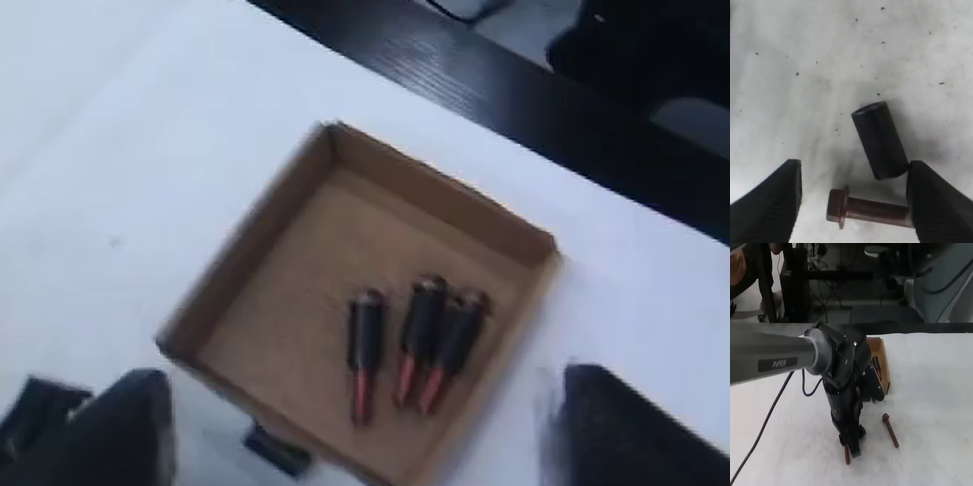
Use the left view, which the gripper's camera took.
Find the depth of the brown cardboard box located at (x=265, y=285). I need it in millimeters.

Its depth is about 407 mm.

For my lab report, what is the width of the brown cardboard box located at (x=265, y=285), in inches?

Best guess: 6.1 in.

